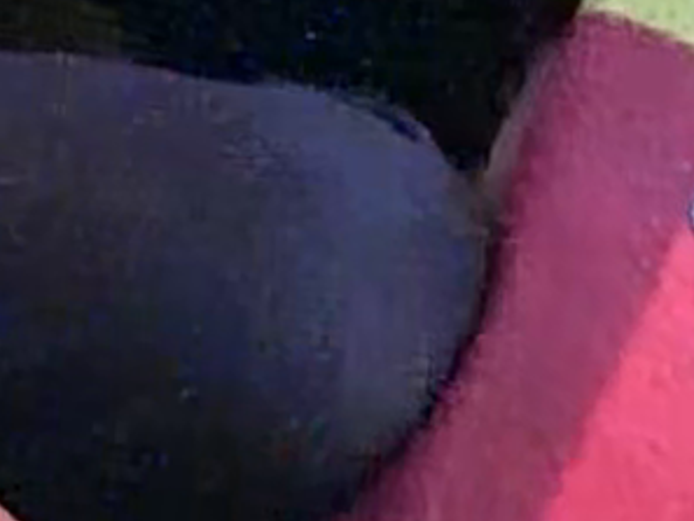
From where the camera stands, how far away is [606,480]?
40.6 cm

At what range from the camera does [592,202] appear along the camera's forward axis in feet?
1.435

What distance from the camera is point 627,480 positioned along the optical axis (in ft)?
1.335

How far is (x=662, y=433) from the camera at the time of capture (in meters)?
0.412

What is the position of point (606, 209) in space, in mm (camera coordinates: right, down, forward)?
(63, -13, 436)

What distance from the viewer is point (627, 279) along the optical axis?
0.428 metres

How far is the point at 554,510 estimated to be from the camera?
1.322 feet

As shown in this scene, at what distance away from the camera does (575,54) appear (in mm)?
459

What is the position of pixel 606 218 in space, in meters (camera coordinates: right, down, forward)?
(0.063, -0.010, 0.435)

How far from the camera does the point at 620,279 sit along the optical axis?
428 mm

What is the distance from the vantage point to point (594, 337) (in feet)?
1.384
